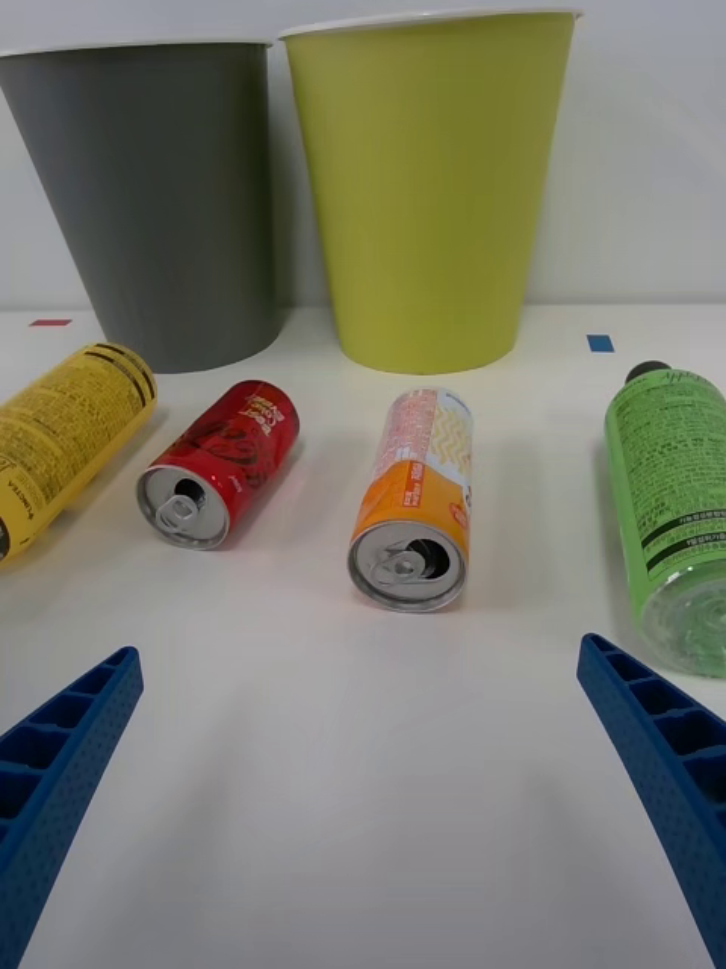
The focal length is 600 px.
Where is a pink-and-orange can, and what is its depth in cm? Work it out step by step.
Position in the image: (416, 501)
Opposite edges: (367, 489), (469, 510)
Size in pixels = sqrt((469 - 367)^2 + (510 - 489)^2) = 104 px
Real size: about 4.8 cm
Distance from the camera = focal length * real size / size in pixels = 600 * 4.8 / 104 = 27.7 cm
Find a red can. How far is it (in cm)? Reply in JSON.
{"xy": [224, 461], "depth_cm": 30.5}
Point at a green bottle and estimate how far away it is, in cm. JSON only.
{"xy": [673, 514], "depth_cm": 22.8}
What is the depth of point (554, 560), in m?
0.294
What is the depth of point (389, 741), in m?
0.220
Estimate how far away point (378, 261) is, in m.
0.427
